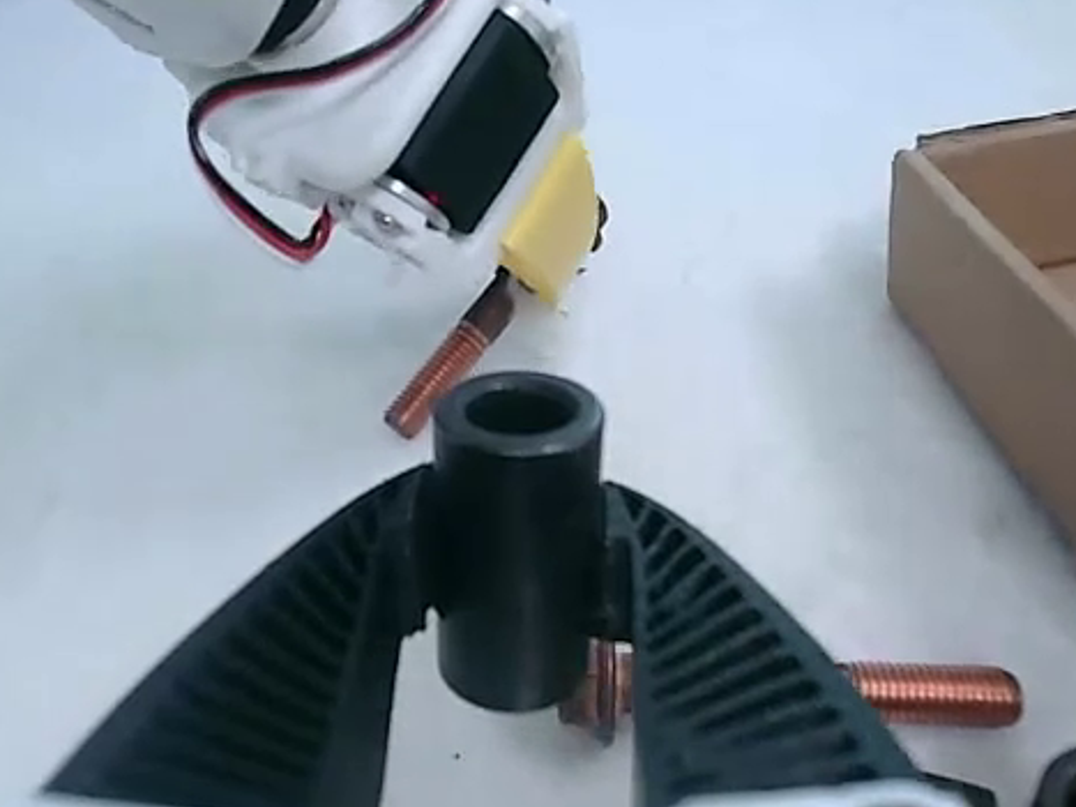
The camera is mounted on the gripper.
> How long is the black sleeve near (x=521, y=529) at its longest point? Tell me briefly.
Probably 1.6 in.
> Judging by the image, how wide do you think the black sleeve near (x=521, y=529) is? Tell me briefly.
Around 0.8 in, I'd say.
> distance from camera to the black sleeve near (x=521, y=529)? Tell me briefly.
Looks like 4.6 in.
